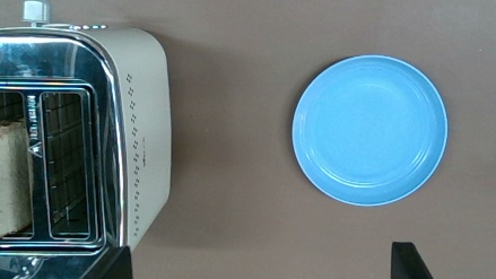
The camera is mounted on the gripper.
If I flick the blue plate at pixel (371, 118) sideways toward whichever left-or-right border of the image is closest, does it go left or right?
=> right
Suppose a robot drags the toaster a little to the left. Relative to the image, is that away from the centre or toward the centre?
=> away from the centre
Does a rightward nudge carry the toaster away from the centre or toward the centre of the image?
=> toward the centre
